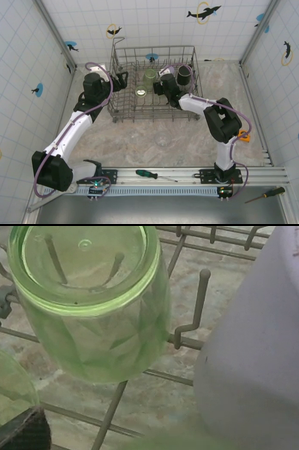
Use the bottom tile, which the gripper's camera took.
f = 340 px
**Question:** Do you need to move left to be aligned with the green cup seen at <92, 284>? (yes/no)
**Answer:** yes

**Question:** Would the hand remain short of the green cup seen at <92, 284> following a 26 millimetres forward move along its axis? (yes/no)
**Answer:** yes

